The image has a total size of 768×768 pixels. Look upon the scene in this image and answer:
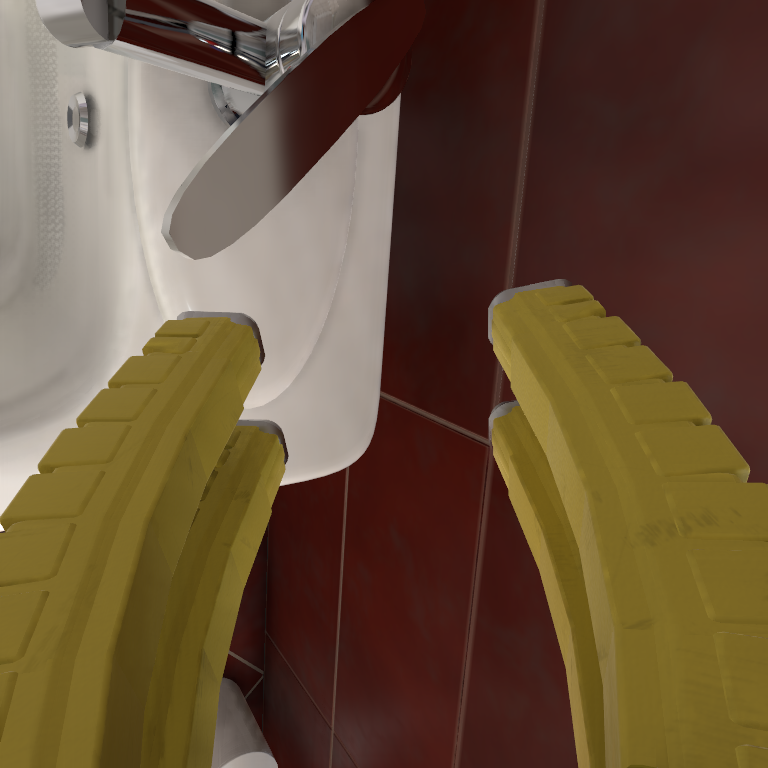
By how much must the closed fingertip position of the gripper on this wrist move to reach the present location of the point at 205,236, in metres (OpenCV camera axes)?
(-0.049, -0.043, 0.029)

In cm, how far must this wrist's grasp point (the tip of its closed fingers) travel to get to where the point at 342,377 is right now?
22.8

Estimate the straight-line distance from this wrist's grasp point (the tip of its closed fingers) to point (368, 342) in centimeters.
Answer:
23.3

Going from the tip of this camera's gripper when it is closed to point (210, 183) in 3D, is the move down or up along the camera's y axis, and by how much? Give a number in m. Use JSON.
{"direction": "up", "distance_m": 0.058}

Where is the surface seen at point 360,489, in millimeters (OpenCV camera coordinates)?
(-23, 102, 605)

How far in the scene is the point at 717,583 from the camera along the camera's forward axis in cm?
6.9

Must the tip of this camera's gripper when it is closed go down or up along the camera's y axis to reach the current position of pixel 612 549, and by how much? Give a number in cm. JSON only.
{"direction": "down", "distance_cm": 1.8}

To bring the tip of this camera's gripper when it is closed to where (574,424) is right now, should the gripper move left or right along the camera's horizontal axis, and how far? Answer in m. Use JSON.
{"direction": "right", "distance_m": 0.030}

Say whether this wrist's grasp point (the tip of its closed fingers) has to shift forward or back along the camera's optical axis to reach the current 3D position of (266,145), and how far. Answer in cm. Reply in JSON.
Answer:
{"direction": "forward", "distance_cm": 3.9}

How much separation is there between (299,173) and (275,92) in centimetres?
2.4

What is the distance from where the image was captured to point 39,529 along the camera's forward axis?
3.38 inches

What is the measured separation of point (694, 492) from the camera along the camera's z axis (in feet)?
0.26

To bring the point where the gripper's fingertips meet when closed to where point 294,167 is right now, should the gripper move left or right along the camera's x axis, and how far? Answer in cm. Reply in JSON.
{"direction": "left", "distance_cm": 2.7}

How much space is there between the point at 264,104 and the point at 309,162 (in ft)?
0.07

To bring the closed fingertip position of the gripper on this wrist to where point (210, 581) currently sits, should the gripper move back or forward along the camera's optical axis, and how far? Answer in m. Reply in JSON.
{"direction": "back", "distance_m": 0.031}

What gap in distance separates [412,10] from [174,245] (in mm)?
120

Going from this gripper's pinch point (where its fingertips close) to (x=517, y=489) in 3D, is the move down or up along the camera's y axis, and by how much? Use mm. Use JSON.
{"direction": "down", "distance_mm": 21}

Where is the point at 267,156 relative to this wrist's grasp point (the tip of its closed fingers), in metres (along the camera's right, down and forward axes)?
(-0.034, -0.069, 0.039)

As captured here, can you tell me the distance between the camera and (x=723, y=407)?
0.983 ft

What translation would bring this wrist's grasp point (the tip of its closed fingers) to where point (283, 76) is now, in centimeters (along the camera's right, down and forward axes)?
(-3.0, -9.6, 4.6)
